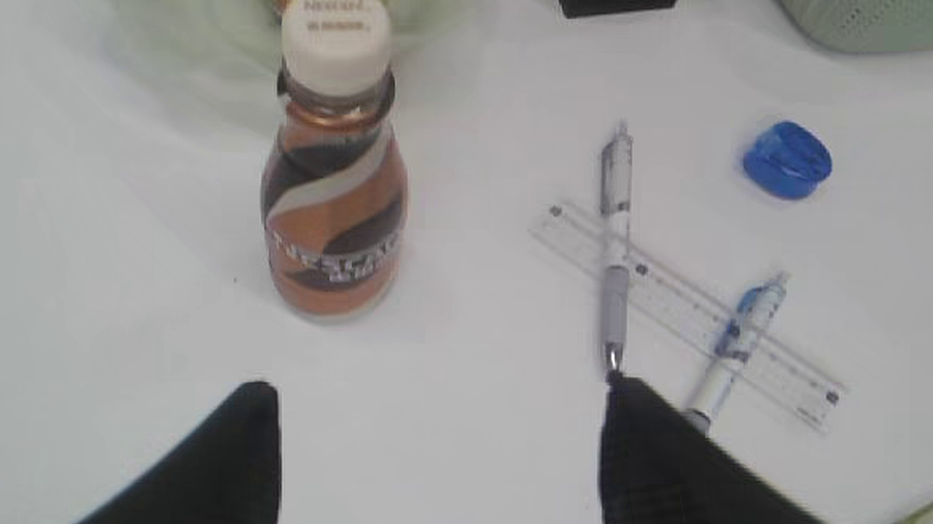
**How far across, left or right, is the ruler from the jaws? Round it.**
right: 7 cm

**In which direction and by how much should the end effector translate sideways to align with the white cap? Round it.**
left: 3 cm

**The white cap - up or down from the tool axis in the wrist image?**
up

